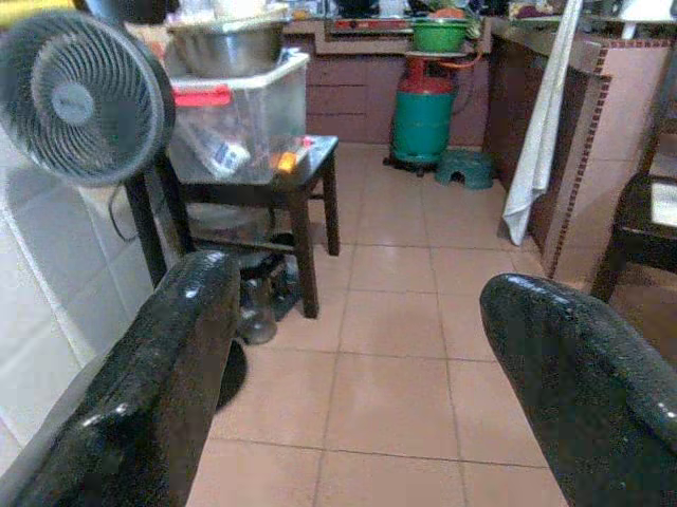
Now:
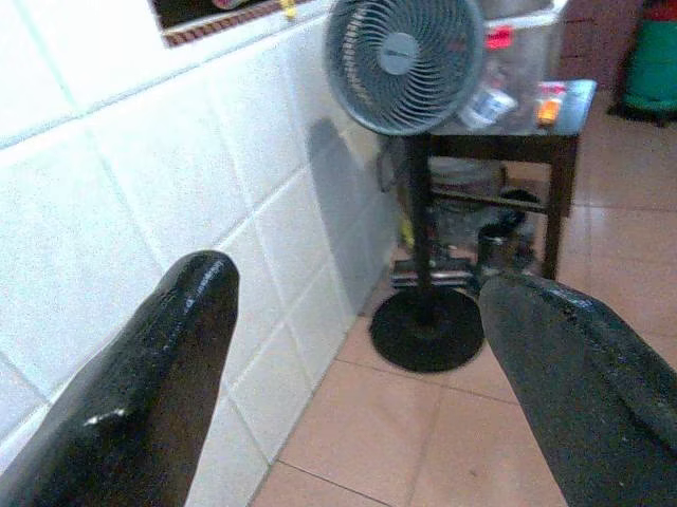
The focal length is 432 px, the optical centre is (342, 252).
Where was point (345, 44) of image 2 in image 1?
[17, 90]
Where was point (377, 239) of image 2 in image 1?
[138, 290]
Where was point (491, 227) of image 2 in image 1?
[248, 270]
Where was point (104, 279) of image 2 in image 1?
out of view
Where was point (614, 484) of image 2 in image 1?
on the gripper
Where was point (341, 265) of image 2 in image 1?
[81, 322]
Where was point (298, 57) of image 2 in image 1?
out of view
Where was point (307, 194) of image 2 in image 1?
[13, 248]
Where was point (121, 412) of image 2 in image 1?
on the gripper
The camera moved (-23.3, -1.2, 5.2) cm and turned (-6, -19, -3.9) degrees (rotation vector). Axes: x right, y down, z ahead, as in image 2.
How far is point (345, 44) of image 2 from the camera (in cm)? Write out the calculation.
In image 1: (17, 90)
Lens distortion: small
Corrected for the turn = (17, 90) rotated by (6, 19, 3.9) degrees = (204, 52)
Parallax in x = 204 − 345 = -141 px
Pixels from centre = 204 − 342 = -138 px
Depth = (focal length × move right − pixels from centre × move ahead) ÷ parallax = (432 × (-23.3) − (-138) × 5.2) ÷ (-141) = (-10065.6 − (-717.6)) ÷ (-141) = -9348 ÷ (-141) = 66.3 cm
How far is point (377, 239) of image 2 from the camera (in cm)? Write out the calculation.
In image 1: (138, 290)
Lens distortion: small
Corrected for the turn = (138, 290) rotated by (6, 19, 3.9) degrees = (294, 235)
Parallax in x = 294 − 377 = -83 px
Pixels from centre = 294 − 342 = -48 px
Depth = (focal length × move right − pixels from centre × move ahead) ÷ parallax = (432 × (-23.3) − (-48) × 5.2) ÷ (-83) = (-10065.6 − (-249.6)) ÷ (-83) = -9816 ÷ (-83) = 118.3 cm
